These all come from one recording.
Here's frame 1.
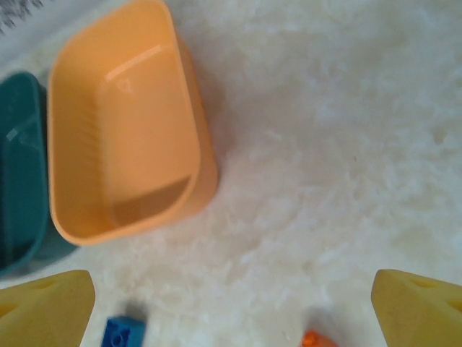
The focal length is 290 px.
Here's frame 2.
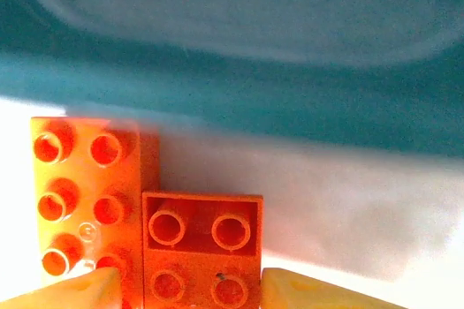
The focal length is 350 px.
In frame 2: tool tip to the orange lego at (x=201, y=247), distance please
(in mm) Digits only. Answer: 12
